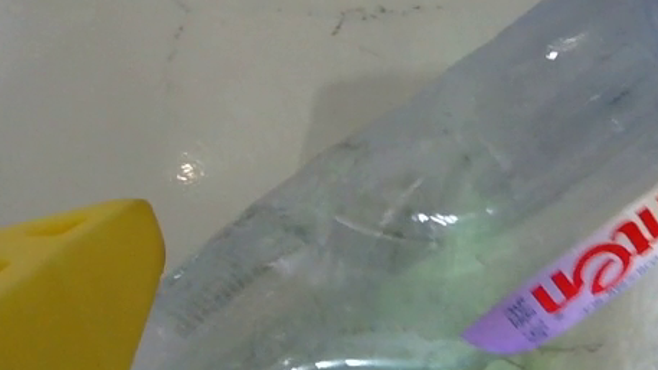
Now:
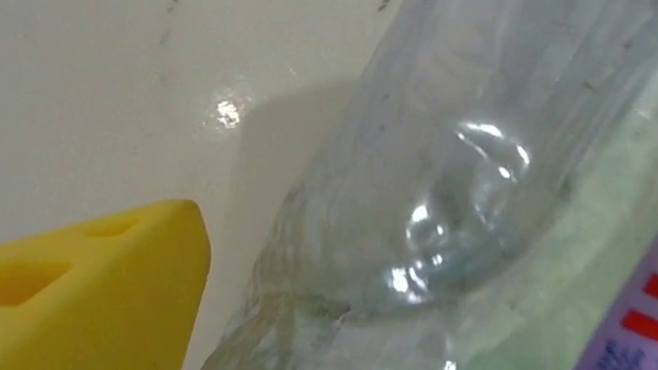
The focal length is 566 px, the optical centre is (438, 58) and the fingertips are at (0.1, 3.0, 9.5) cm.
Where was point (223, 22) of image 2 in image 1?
[216, 43]
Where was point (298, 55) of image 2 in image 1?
[273, 68]
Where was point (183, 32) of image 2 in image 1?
[185, 51]
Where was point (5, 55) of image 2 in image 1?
[45, 71]
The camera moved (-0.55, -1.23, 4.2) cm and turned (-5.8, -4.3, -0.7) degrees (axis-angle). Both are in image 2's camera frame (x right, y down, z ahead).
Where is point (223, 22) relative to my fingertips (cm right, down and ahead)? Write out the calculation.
Same point in image 1: (216, 43)
Lens distortion: small
With the camera's turn undone = (216, 43) rotated by (5.8, 4.3, 0.7) degrees = (263, -16)
Shift in x = 263 − 223 = 40 px
Pixels from centre = 263 − 438 = -175 px
Depth = (focal length × move right − pixels from centre × move ahead) ÷ shift = (566 × (-0.55) − (-175) × 4.2) ÷ 40 = (-311.3 − (-735)) ÷ 40 = 423.7 ÷ 40 = 10.6 cm
Right of the camera = (x − centre x) × depth ÷ focal length = (223 − 438) × 10.6 ÷ 566 = -4.0 cm
Down from the camera = (y − centre y) × depth ÷ focal length = (22 − 58) × 10.6 ÷ 566 = -0.7 cm
Offset = (right, down, depth) − fingertips = (-4.0, -0.7, 10.6) − (0.1, 3.0, 9.5) = (-4.1, -3.7, 1.1) cm
Is that point where the fingertips would close? no
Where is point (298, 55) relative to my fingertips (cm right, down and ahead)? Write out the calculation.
Same point in image 1: (273, 68)
Lens distortion: small
With the camera's turn undone = (273, 68) rotated by (5.8, 4.3, 0.7) degrees = (318, 9)
Shift in y = 9 − 55 = -46 px
Pixels from centre = 9 − 58 = -49 px
Depth = (focal length × move down − pixels from centre × move ahead) ÷ shift = (566 × (-1.23) − (-49) × 4.2) ÷ (-46) = (-696.18 − (-205.8)) ÷ (-46) = -490.38 ÷ (-46) = 10.7 cm
Right of the camera = (x − centre x) × depth ÷ focal length = (298 − 438) × 10.7 ÷ 566 = -2.6 cm
Down from the camera = (y − centre y) × depth ÷ focal length = (55 − 58) × 10.7 ÷ 566 = -0.1 cm
Offset = (right, down, depth) − fingertips = (-2.6, -0.1, 10.7) − (0.1, 3.0, 9.5) = (-2.7, -3.1, 1.2) cm
Is that point where the fingertips would close? no
